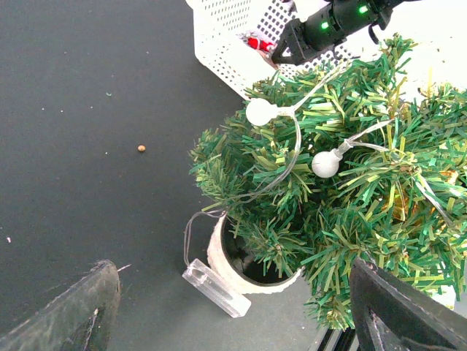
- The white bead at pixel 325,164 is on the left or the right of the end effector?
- Right.
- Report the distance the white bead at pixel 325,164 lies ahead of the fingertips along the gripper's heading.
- 3.0 inches.
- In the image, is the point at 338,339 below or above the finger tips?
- Below.
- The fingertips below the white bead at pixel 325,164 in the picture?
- Yes.
